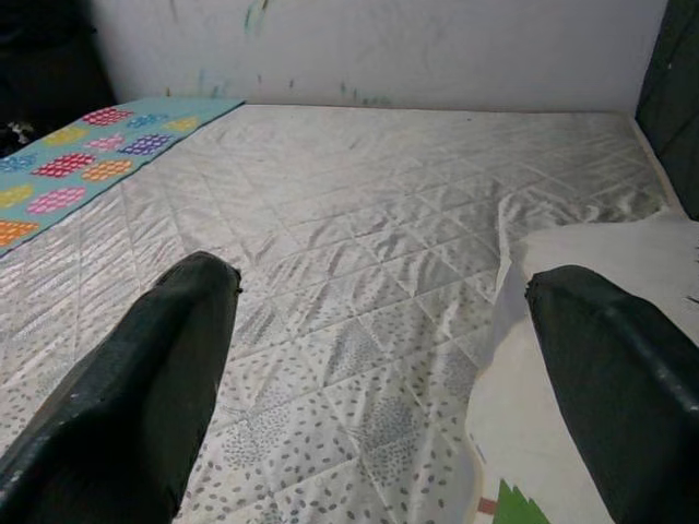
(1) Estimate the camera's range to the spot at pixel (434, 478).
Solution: 462 millimeters.
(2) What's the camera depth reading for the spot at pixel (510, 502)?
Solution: 318 millimeters.
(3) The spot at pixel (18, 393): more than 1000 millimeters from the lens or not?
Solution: No.
